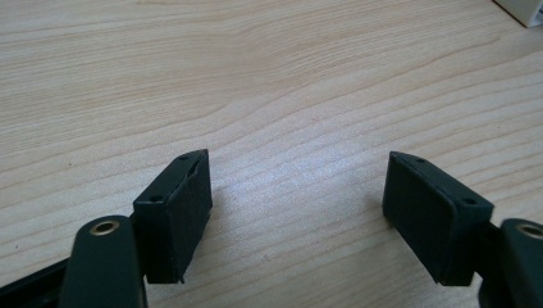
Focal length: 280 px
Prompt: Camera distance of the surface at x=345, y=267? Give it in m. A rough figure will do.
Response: Approximately 0.10 m.

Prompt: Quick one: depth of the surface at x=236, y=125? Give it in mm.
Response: Approximately 125 mm.

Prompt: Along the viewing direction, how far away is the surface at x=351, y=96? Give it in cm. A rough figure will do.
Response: Approximately 13 cm.

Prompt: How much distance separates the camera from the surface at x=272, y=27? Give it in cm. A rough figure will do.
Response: Approximately 16 cm.

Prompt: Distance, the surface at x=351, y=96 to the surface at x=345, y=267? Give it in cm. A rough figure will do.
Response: Approximately 8 cm.

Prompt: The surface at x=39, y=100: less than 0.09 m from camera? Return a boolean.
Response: False

